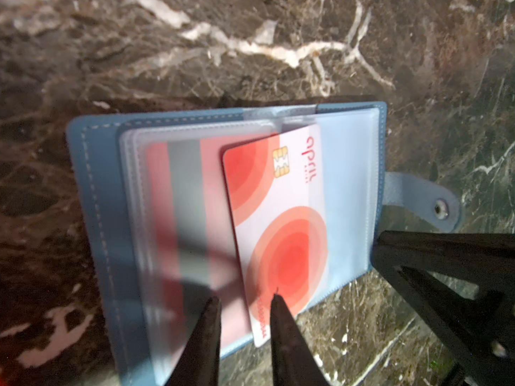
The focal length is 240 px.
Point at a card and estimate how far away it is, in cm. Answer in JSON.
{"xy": [274, 167], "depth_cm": 10.1}
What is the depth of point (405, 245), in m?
0.143
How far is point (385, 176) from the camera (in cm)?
15.4
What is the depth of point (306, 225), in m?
0.117
